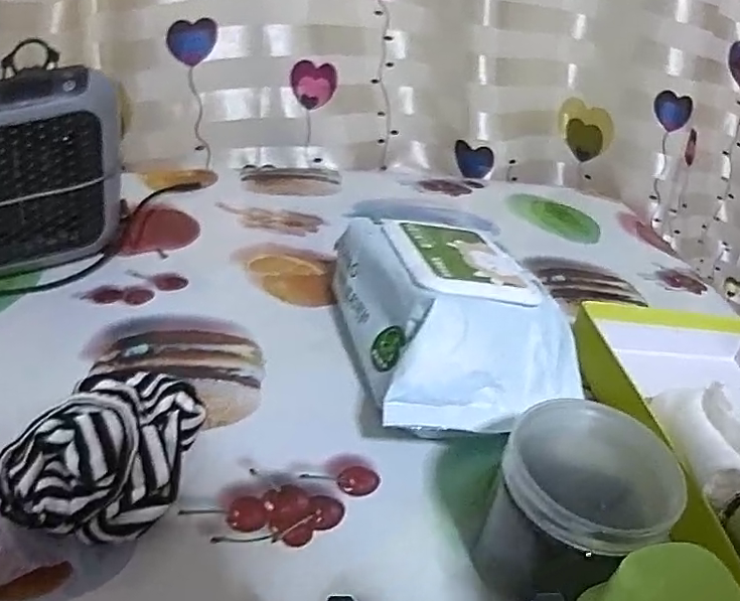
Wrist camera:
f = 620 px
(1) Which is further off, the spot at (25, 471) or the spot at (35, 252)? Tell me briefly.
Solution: The spot at (35, 252).
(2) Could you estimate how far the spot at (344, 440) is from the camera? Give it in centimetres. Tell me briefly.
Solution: 28.3 cm from the camera.
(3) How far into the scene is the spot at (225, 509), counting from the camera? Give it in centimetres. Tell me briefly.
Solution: 24.0 cm or so.
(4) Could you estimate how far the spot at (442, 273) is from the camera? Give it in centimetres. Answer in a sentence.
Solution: The spot at (442, 273) sits about 28.8 cm away.
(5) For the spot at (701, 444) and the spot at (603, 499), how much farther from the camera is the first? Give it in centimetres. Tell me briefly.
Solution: About 6.0 cm.
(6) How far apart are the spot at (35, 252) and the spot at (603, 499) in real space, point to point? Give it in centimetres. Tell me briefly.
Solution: Roughly 36.9 cm.
